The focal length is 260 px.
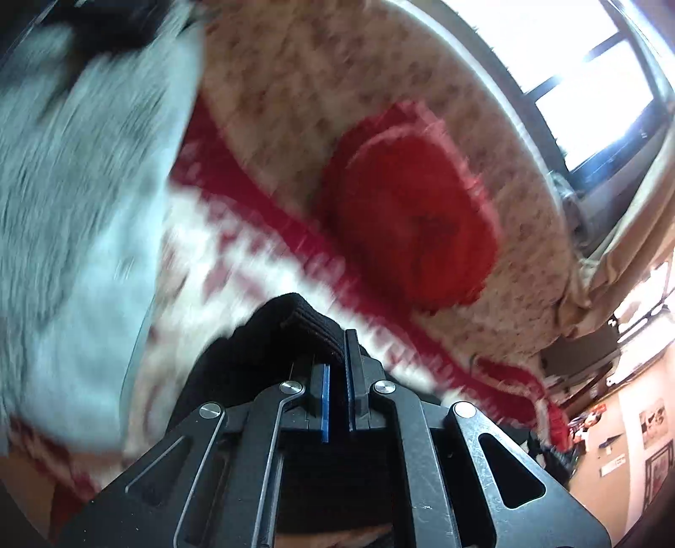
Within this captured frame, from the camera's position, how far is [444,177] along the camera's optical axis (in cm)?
38.0

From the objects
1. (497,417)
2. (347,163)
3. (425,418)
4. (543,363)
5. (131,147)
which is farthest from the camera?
(543,363)

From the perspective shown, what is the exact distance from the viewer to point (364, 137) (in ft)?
1.267

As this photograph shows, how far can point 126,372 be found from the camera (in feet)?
0.387

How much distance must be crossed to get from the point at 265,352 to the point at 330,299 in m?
0.193

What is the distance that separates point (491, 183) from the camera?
52.5 cm

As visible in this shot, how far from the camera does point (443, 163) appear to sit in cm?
37.4

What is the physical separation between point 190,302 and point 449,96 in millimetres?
617

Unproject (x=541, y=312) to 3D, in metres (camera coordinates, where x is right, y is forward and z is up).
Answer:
(0.773, 0.739, -0.133)

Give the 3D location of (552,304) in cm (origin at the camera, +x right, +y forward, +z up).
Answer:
(84.1, 73.9, -11.0)

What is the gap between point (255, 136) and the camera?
0.410m

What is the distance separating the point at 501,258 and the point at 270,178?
63.8 centimetres

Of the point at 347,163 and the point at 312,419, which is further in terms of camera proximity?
the point at 347,163

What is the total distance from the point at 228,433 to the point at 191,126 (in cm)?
35.5

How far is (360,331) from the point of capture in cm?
31.6

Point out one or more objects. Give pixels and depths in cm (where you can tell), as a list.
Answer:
- pants [291, 325]: 11.1 cm
- grey-white fleecy cloth [76, 211]
- bright window [570, 63]
- patterned bedspread [295, 106]: 40.6 cm

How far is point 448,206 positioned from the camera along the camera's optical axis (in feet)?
1.301

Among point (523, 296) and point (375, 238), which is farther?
point (523, 296)
